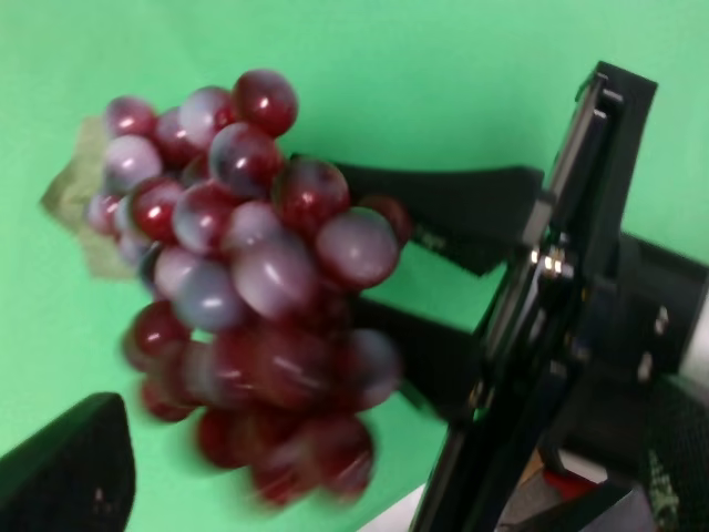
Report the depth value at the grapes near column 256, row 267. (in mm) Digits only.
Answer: 143
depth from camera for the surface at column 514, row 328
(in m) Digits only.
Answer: 0.181
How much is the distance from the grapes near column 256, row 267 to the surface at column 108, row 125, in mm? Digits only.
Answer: 90
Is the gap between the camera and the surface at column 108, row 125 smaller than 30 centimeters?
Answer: yes
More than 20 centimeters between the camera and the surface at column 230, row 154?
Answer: no
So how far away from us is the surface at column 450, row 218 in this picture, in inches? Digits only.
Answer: 7.3
